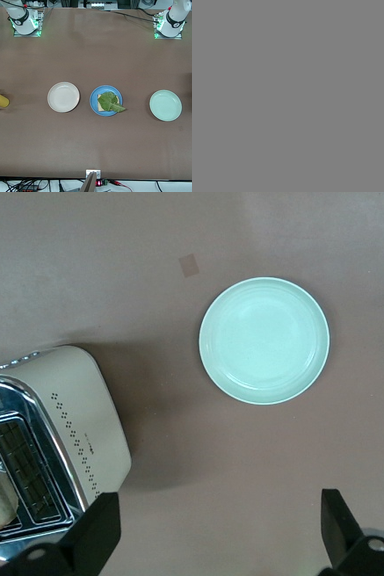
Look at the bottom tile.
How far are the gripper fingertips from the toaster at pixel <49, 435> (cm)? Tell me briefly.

Straight-line range from the fingertips to the toaster at pixel <49, 435>: 31.5 centimeters.

